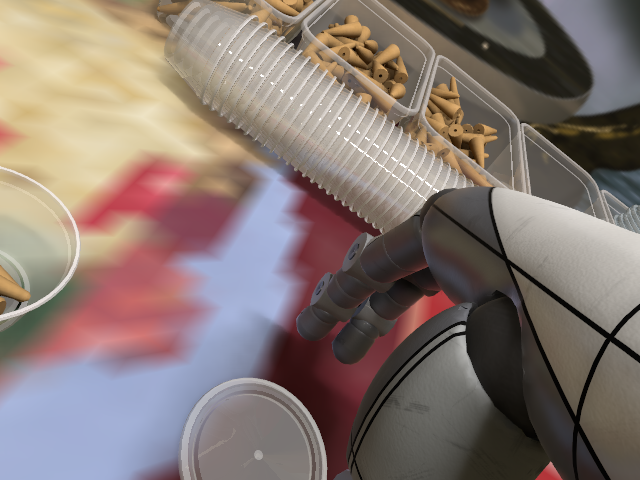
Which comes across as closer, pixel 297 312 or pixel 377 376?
pixel 377 376

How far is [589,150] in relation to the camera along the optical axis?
0.498 metres

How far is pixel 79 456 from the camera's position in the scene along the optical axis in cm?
17.5

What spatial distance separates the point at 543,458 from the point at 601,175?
0.507 meters

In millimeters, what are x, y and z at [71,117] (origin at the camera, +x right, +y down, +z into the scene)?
(-131, -65, 264)

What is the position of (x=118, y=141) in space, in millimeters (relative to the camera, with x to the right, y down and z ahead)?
(-110, -54, 272)

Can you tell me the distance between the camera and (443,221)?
118 mm

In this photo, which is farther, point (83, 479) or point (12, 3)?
point (12, 3)

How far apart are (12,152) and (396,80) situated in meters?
0.318

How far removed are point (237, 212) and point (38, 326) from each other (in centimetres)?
12.4

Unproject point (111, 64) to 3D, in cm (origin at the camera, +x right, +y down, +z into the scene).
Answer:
(-12.8, -10.7, 30.6)

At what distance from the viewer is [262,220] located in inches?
11.69

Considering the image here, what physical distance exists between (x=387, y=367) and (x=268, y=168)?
0.250 metres

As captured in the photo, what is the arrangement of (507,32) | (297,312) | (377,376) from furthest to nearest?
(507,32) → (297,312) → (377,376)

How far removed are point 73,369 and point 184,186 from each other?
0.120 meters

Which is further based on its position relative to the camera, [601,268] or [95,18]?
[95,18]

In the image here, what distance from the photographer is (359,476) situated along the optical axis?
0.305 ft

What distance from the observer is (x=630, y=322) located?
0.062 m

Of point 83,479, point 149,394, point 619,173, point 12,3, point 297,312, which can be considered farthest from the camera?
point 619,173

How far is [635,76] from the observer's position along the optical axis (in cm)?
44.8

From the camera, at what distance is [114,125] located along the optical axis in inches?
10.91

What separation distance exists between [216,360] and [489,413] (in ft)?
0.547

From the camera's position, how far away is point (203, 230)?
26.7cm
